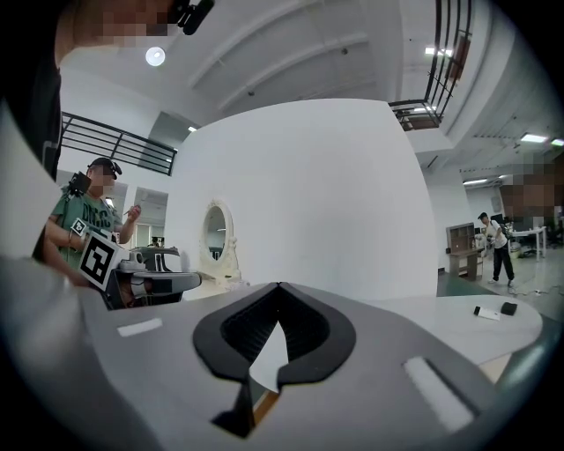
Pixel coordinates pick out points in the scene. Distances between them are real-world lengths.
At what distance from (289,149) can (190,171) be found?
1940mm

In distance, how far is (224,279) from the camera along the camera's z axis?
979mm

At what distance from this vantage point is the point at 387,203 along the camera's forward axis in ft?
2.01

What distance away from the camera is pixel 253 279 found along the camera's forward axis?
1019 millimetres

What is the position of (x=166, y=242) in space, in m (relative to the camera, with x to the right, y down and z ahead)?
(-2.536, 0.425, 2.360)

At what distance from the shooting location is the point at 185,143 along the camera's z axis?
253.6 centimetres

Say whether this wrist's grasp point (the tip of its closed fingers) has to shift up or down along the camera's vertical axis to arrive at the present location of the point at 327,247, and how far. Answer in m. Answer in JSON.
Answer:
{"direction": "down", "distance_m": 0.094}

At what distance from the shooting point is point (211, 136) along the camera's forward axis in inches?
68.09

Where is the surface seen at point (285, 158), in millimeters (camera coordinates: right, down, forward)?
(32, -512, 980)

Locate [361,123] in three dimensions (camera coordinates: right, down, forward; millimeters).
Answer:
(543, -679, 699)

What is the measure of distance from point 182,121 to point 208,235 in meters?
4.96

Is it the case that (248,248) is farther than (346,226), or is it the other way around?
(248,248)

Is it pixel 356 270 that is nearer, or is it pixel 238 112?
pixel 356 270

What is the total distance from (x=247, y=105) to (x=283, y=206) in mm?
5519

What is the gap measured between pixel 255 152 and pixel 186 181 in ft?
5.46

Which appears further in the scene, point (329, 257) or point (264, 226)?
point (264, 226)

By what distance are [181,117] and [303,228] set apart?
560.1 cm

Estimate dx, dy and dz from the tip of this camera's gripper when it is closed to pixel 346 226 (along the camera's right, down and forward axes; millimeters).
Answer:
(379, -33, 612)

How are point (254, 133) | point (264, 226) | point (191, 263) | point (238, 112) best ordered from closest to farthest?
1. point (264, 226)
2. point (254, 133)
3. point (191, 263)
4. point (238, 112)

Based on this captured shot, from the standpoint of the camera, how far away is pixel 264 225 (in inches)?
39.95

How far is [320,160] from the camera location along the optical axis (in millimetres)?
835

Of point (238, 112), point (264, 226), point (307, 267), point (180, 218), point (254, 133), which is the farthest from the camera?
point (238, 112)

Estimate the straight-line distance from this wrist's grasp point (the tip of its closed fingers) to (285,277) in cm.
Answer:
84.1

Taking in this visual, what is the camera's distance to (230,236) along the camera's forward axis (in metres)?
1.17

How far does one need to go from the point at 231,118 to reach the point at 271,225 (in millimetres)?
1708

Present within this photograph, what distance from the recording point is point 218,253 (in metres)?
1.31

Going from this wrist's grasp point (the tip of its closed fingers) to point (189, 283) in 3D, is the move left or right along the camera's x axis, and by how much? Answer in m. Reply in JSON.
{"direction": "left", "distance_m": 0.140}
